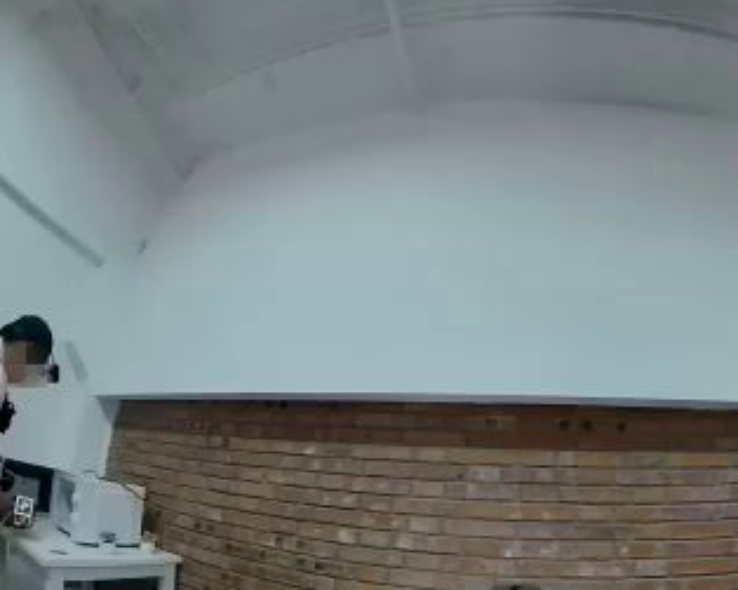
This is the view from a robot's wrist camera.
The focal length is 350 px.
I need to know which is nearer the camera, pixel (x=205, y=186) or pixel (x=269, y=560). Pixel (x=269, y=560).
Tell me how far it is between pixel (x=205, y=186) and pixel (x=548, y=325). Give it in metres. About 2.278 m.
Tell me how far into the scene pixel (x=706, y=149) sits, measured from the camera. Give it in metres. About 1.143 m.
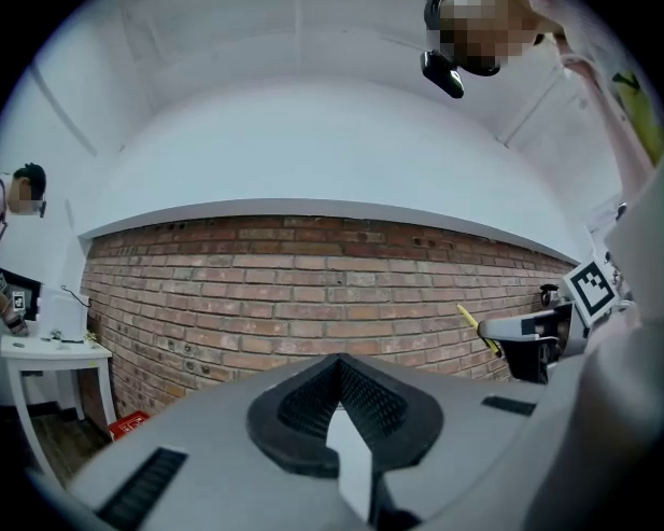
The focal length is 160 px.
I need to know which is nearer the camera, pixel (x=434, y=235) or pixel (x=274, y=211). Pixel (x=274, y=211).
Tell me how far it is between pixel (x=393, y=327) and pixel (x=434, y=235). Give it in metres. About 0.457 m.
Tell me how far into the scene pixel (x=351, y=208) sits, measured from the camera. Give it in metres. About 0.545 m.
